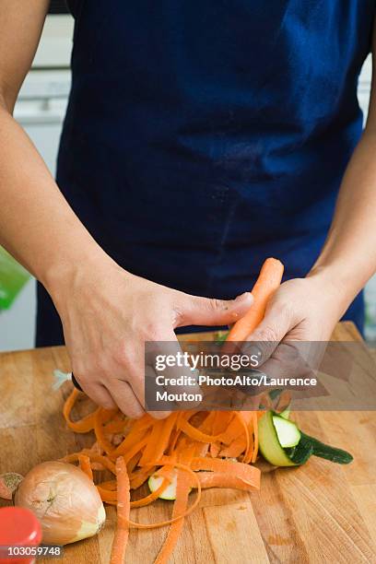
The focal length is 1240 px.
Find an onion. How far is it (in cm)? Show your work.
Location: (62, 502)
Edges: (29, 472), (96, 534)
Span in the image = √((96 − 29)² + (534 − 472)²) = 91 px
Physical span ≈ 8.3 cm
Depth = focal length × physical span / span in the image = 1240 × 8.3 / 91 = 113.1 cm
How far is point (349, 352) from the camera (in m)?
1.383
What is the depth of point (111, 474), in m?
1.220
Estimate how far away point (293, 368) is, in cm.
118.4
